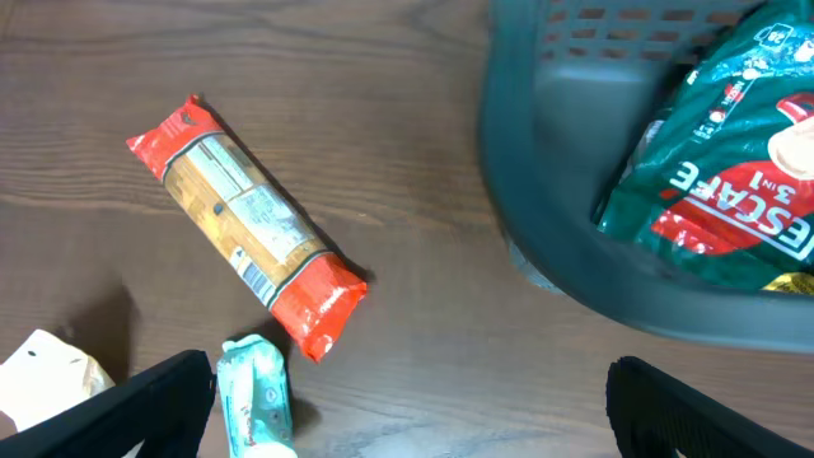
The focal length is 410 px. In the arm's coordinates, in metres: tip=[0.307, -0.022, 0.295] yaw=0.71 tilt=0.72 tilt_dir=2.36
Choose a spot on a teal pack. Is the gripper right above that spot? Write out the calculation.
Teal pack: pixel (252, 386)
Where the gripper would land: (427, 350)
Offset right in the image ≈ -0.149 m
Offset up in the image ≈ -0.032 m
Image right, in the arm's axes = (cos(yaw), sin(yaw)) = (cos(0.71), sin(0.71)) = (0.758, 0.652)
Image up, in the arm's axes = (-sin(yaw), cos(yaw)) = (-0.652, 0.758)
Move = offset right · image right + offset up · image up = -0.149 · (0.758, 0.652) + (-0.032) · (-0.652, 0.758) = (-0.092, -0.121) m
Goal = tip + move = (0.307, -0.022) + (-0.092, -0.121) = (0.215, -0.143) m
Length of the move = √((-0.092)² + (-0.121)²) = 0.152 m
Lined up (within 0.02 m)? 0.152 ≥ 0.02, so no
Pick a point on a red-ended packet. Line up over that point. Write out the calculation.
Red-ended packet: pixel (298, 277)
Where the gripper would land: (427, 350)
Offset right in the image ≈ -0.117 m
Offset up in the image ≈ 0.062 m
Image right, in the arm's axes = (cos(yaw), sin(yaw)) = (cos(0.71), sin(0.71)) = (0.758, 0.652)
Image up, in the arm's axes = (-sin(yaw), cos(yaw)) = (-0.652, 0.758)
Move = offset right · image right + offset up · image up = -0.117 · (0.758, 0.652) + 0.062 · (-0.652, 0.758) = (-0.129, -0.029) m
Goal = tip + move = (0.307, -0.022) + (-0.129, -0.029) = (0.178, -0.051) m
Length of the move = √((-0.129)² + (-0.029)²) = 0.132 m
Lined up before the move (within 0.02 m)? 0.132 ≥ 0.02, so no
